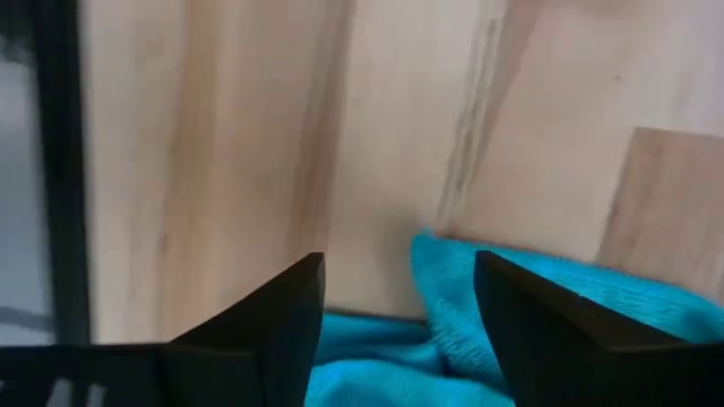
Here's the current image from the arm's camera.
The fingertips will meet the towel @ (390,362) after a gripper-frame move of 0 cm left, 5 cm down and 1 cm forward.
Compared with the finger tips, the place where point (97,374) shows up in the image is lower.
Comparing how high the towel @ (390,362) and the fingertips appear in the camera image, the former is lower.
